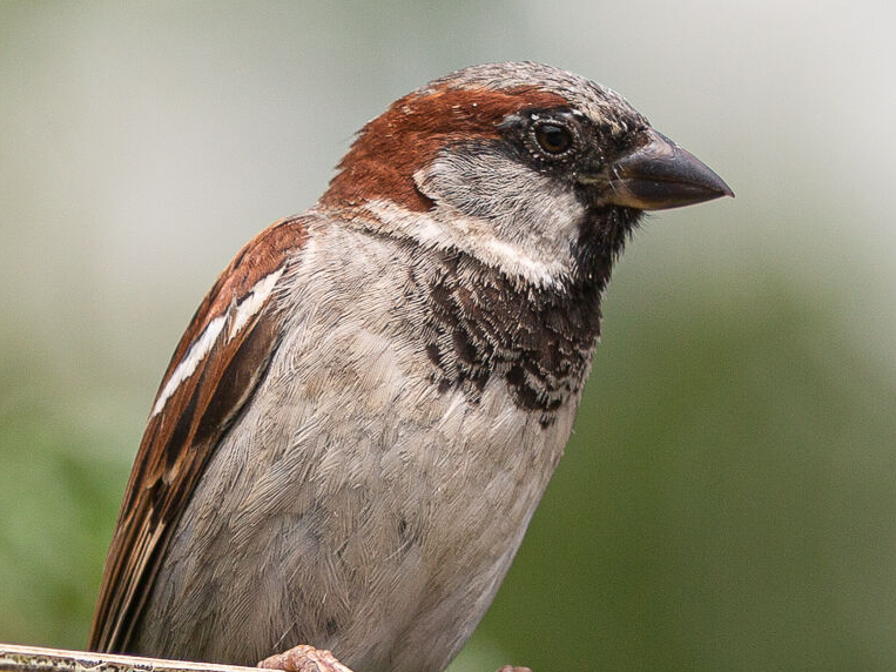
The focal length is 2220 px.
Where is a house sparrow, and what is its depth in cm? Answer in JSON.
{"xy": [388, 395], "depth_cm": 24.2}
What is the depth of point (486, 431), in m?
0.245
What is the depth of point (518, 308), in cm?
25.6
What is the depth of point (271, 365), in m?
0.252
